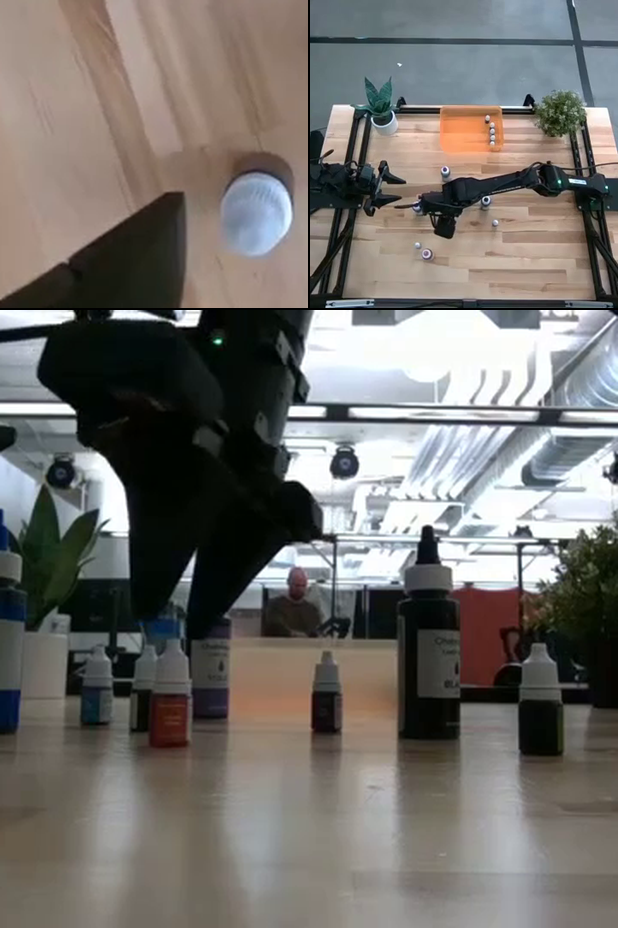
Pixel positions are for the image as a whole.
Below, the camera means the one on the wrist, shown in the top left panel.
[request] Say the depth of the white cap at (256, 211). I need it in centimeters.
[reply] Maybe 12.9 centimeters.
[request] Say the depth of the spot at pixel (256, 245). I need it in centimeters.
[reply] Maybe 12.9 centimeters.
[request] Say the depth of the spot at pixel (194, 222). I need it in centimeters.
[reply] Maybe 17.1 centimeters.
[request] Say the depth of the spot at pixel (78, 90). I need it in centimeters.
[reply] Maybe 17.1 centimeters.
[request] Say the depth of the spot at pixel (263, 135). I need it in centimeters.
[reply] Maybe 15.9 centimeters.
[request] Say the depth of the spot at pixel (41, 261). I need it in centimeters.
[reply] Maybe 18.8 centimeters.
